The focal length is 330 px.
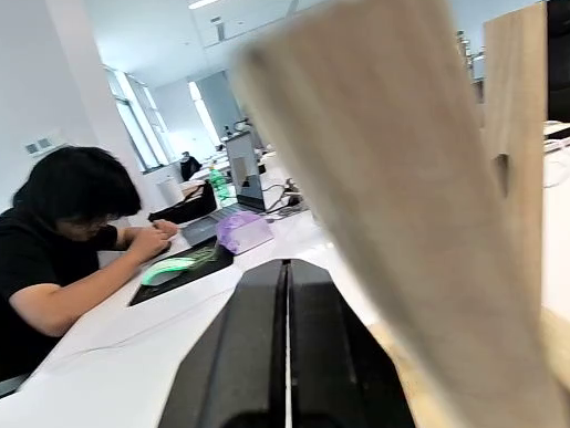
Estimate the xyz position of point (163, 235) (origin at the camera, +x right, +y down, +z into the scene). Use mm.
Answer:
(-366, 64, 1001)

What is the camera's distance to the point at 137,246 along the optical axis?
91.8 cm

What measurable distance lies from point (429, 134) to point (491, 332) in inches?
1.89

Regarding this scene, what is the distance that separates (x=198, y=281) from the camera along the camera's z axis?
2.204 ft

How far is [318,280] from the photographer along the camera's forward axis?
0.078 metres

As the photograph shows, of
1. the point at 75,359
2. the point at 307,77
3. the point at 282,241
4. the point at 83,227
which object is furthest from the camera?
the point at 83,227

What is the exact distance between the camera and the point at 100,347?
1.749 feet

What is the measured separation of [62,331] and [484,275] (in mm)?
890

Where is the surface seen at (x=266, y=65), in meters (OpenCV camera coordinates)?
(-0.003, -0.025, 0.060)

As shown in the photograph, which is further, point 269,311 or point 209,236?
point 209,236

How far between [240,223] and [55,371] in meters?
0.422

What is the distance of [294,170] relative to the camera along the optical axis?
69 mm

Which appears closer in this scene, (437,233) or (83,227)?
(437,233)

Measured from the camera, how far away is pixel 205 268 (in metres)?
0.726

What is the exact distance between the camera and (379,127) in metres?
0.063

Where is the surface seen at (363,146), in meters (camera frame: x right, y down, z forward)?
(0.015, -0.012, 0.064)

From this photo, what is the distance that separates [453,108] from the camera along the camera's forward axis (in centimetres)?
6.4

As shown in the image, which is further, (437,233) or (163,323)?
(163,323)

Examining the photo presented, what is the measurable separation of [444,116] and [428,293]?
0.036 m

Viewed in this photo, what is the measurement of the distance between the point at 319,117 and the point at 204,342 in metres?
0.047

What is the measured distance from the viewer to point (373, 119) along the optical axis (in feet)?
0.205

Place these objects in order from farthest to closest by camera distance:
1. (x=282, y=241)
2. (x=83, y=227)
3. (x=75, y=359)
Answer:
(x=83, y=227) → (x=282, y=241) → (x=75, y=359)
